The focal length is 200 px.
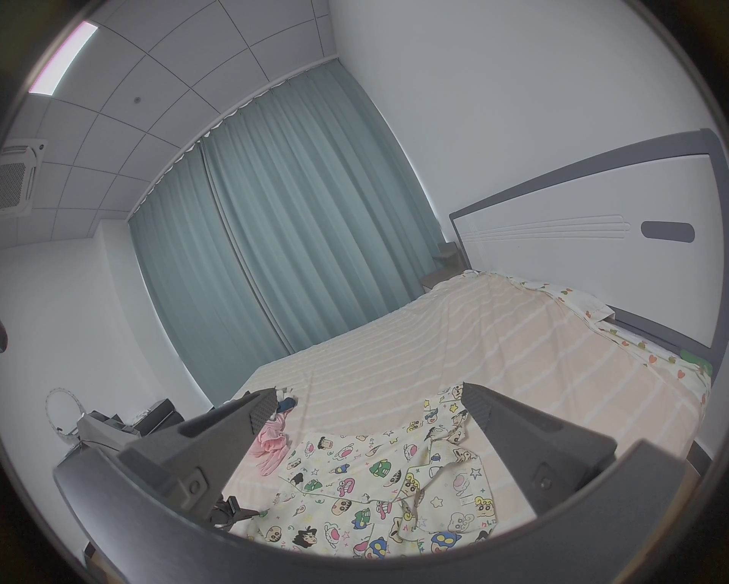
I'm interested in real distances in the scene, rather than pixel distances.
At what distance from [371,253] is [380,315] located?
0.540m

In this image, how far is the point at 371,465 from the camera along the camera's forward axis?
375mm

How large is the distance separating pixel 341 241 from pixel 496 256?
114.8 cm

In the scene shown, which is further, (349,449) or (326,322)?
(326,322)

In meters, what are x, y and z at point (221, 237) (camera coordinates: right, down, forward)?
(-1.359, -0.522, 1.583)

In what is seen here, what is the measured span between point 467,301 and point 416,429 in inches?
21.88

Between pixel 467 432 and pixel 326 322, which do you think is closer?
pixel 467 432

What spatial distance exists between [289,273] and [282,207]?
0.580 metres

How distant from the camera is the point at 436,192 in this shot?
1323 mm

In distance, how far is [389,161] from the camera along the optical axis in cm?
147.9

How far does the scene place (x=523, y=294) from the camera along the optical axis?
22.24 inches

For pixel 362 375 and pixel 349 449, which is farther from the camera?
pixel 362 375

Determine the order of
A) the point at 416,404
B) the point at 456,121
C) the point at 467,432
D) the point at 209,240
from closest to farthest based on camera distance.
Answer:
the point at 467,432, the point at 416,404, the point at 456,121, the point at 209,240

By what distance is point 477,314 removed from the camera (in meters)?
0.654

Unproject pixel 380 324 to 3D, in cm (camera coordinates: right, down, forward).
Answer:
(10.6, 21.3, 128.3)

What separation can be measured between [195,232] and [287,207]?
1070 mm

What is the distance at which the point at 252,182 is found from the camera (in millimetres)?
1496

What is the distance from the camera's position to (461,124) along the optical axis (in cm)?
66.8

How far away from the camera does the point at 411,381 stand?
0.631 m

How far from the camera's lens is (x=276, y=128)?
1402 millimetres

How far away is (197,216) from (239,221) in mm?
552

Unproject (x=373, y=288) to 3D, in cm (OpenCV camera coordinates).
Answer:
(7.9, -3.4, 167.6)

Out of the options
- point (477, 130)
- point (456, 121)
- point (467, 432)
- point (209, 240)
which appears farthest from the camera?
point (209, 240)
